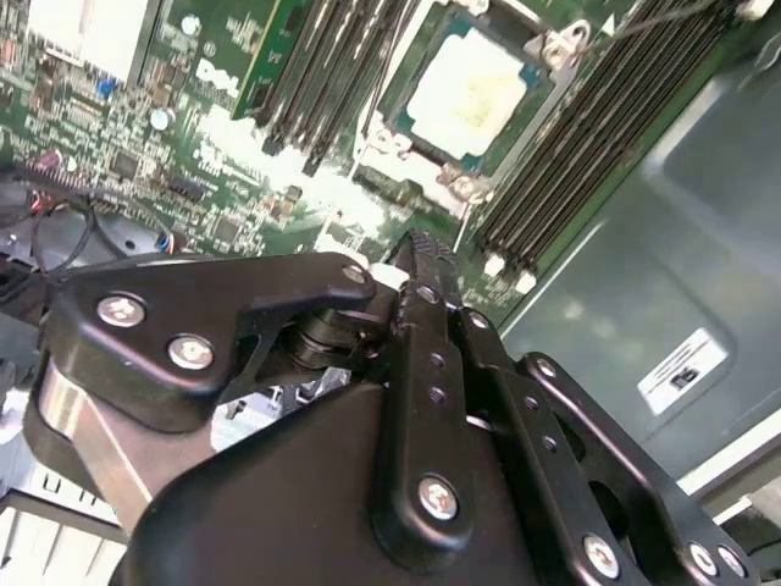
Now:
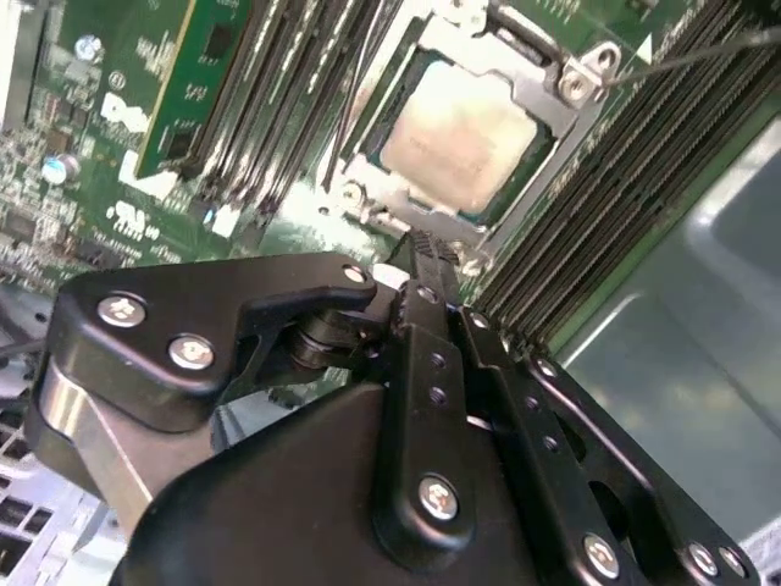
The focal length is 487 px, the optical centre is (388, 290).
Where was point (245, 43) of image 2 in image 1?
[309, 21]
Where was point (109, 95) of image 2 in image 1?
[202, 61]
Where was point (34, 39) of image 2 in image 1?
[152, 18]
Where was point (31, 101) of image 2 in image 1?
[143, 66]
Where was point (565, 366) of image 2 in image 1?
[550, 282]
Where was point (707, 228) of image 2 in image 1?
[660, 167]
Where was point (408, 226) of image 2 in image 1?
[427, 164]
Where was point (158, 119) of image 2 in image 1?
[250, 76]
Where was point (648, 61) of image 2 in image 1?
[611, 34]
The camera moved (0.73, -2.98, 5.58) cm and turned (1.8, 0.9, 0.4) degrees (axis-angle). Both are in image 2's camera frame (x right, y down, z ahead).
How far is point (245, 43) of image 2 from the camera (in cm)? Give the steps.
Match in image 1: (309, 21)
Lens distortion: small
With the camera's turn undone = (309, 21) rotated by (-1.8, -0.9, -0.4) degrees = (301, 41)
Disparity in x = 301 - 245 = 56 px
Pixels from centre = 301 - 388 = -87 px
Depth = (focal length × move right - pixels from centre × move ahead) / disparity = (487 × 0.73 - (-87) × 5.58) / 56 = (355.51 - (-485.46)) / 56 = 840.97 / 56 = 15.0 cm
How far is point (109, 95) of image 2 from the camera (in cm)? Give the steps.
Match in image 1: (202, 61)
Lens distortion: small
With the camera's turn undone = (202, 61) rotated by (-1.8, -0.9, -0.4) degrees = (194, 79)
Disparity in x = 194 - 109 = 85 px
Pixels from centre = 194 - 388 = -194 px
Depth = (focal length × move right - pixels from centre × move ahead) / disparity = (487 × 0.73 - (-194) × 5.58) / 85 = (355.51 - (-1082.52)) / 85 = 1438.03 / 85 = 16.9 cm
